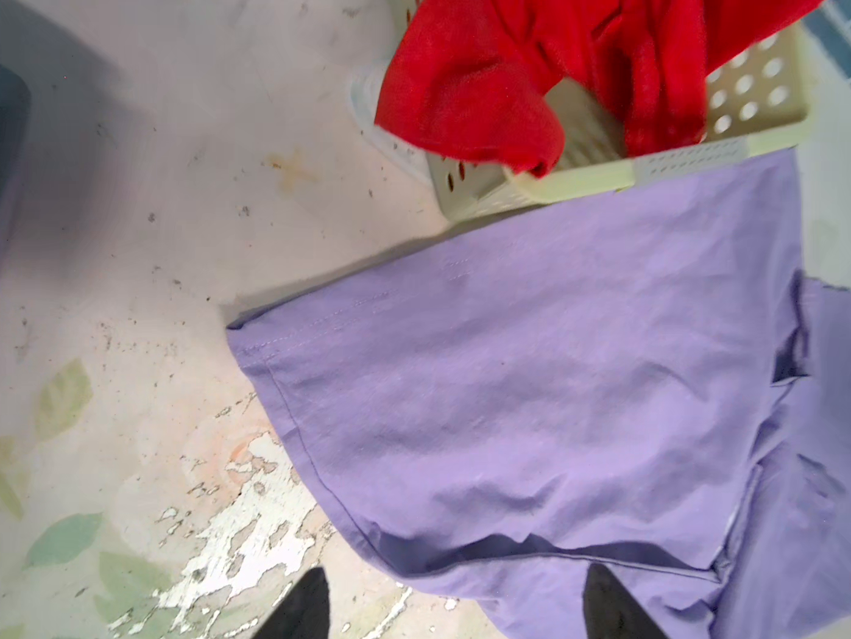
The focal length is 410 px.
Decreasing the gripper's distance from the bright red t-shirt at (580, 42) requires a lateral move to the right.
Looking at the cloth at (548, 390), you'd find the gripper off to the left in this shot.
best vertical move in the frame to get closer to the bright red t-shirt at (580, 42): up
